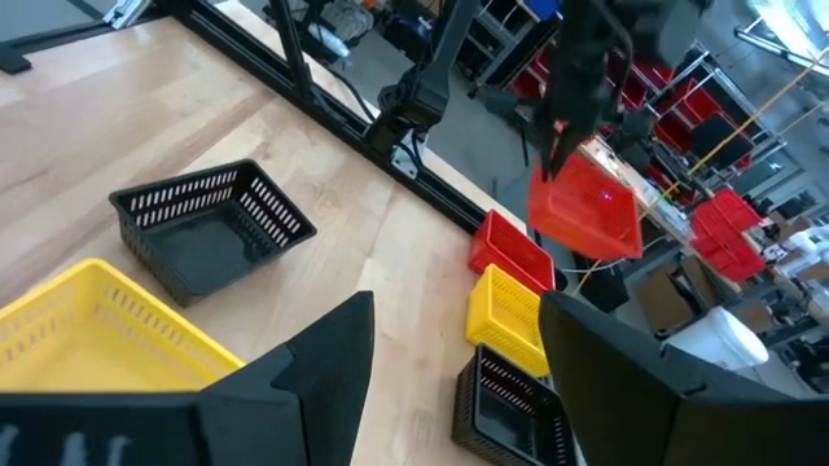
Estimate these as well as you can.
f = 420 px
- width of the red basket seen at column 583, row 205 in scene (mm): 156
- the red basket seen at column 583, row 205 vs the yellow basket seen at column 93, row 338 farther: red basket
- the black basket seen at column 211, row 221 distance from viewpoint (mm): 432
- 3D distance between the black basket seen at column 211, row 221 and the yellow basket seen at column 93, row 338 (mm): 158
